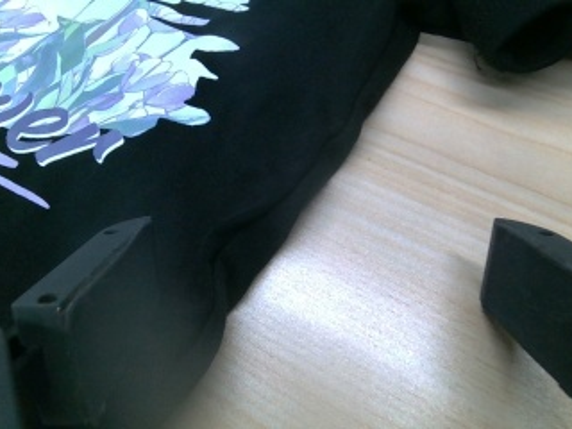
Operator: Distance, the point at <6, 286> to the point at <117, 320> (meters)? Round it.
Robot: Approx. 0.04 m.
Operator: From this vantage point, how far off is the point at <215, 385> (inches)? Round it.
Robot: Approx. 4 in.
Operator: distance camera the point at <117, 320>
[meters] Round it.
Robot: Approx. 0.07 m.
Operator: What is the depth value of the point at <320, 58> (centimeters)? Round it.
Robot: Approx. 13 cm.
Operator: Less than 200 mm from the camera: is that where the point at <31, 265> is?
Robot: Yes.
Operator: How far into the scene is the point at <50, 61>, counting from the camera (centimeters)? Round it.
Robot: Approx. 14 cm.
